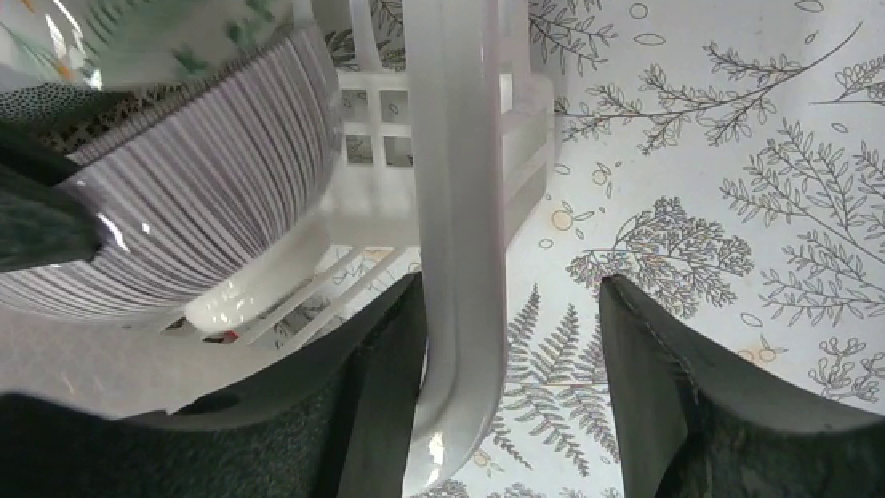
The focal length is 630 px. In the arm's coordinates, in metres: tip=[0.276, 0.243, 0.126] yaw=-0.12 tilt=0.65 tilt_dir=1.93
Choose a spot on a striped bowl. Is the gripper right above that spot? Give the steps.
Striped bowl: pixel (189, 194)
Spot straight below the gripper: (514, 281)
Offset right in the image ~ -0.069 m
Offset up in the image ~ 0.023 m
Image right, in the arm's axes = (cos(yaw), sin(yaw)) = (cos(-0.12), sin(-0.12)) = (0.993, -0.120)
Image up, in the arm's axes = (-sin(yaw), cos(yaw)) = (0.120, 0.993)
Move = offset right * image right + offset up * image up = -0.069 * (0.993, -0.120) + 0.023 * (0.120, 0.993) = (-0.066, 0.031) m
Goal = tip + move = (0.276, 0.243) + (-0.066, 0.031) = (0.210, 0.274) m
Distance to move = sqrt((-0.066)**2 + 0.031**2) = 0.073 m
Lined up (within 0.02 m)? 0.073 >= 0.02, so no
